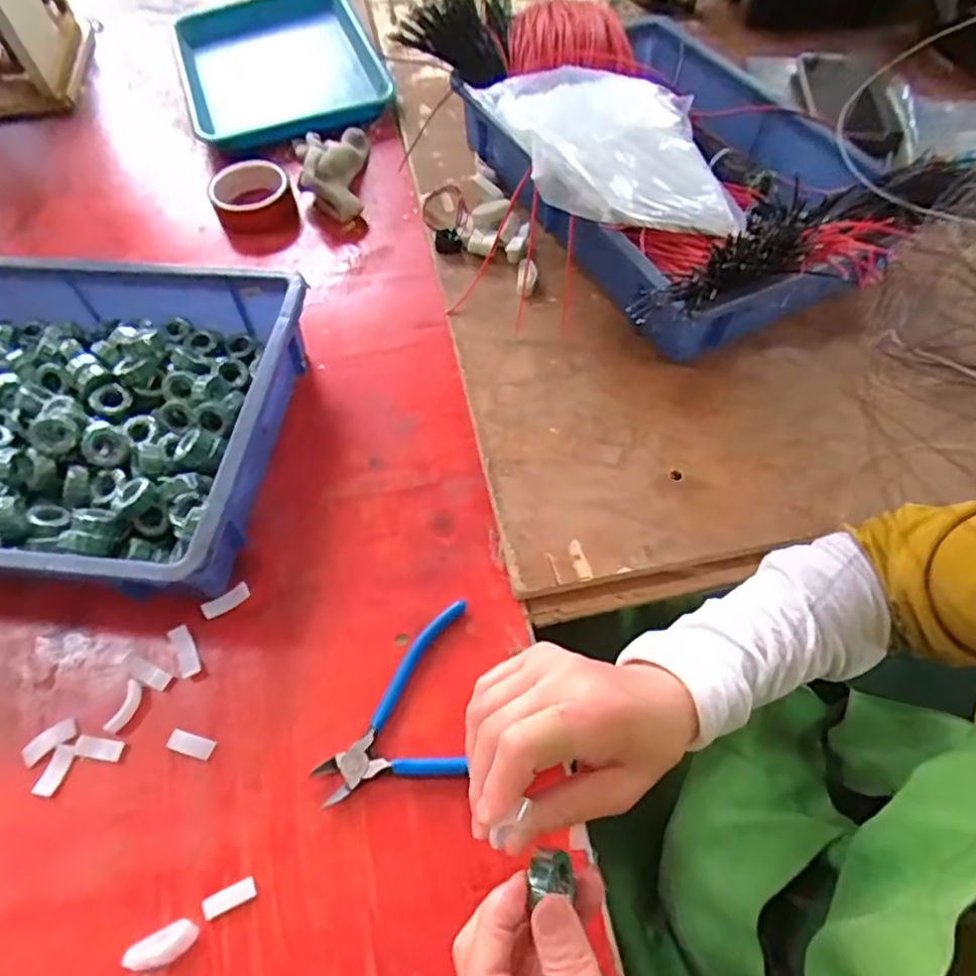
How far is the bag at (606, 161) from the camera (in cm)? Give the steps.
Edge pixels: (466, 86), (742, 227)
True span ≈ 29.2 cm
Span in the image = √((742 − 466)² + (227 − 86)²) = 310 px
Focal length ≈ 620 px
Depth = focal length × true span / span in the image = 620 × 29.2 / 310 = 58.4 cm
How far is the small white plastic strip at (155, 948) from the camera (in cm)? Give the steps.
Edge pixels: (124, 969), (199, 927)
True span ≈ 4.9 cm
Span in the image = √((199 − 124)² + (969 − 927)²) = 86 px
Depth = focal length × true span / span in the image = 620 × 4.9 / 86 = 35.3 cm
